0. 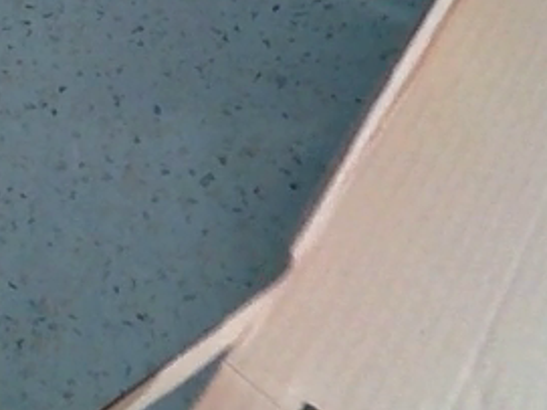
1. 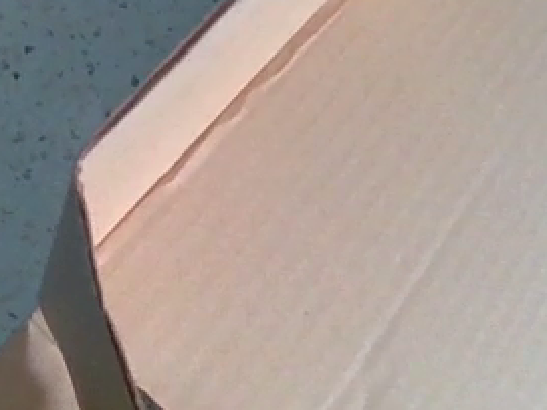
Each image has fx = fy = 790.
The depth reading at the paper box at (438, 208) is 7.5 inches.
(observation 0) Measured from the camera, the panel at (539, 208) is 7.7 inches away.
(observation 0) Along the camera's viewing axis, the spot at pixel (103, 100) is 9.5 inches out.
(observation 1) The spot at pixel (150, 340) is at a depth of 6.5 inches.
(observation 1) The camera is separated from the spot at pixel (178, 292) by 6.6 inches.
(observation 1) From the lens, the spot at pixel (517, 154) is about 7.9 inches away.
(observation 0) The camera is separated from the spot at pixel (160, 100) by 9.5 inches.
